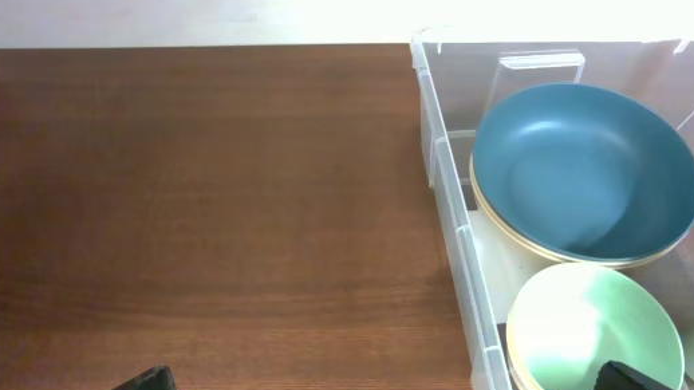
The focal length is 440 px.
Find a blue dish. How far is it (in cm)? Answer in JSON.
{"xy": [587, 170], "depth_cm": 44.9}
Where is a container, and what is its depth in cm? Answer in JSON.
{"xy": [477, 65], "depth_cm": 44.3}
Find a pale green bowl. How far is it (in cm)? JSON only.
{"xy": [587, 319], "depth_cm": 37.7}
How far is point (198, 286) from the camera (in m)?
0.41
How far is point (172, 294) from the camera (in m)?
0.41
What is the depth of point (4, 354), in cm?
37.2
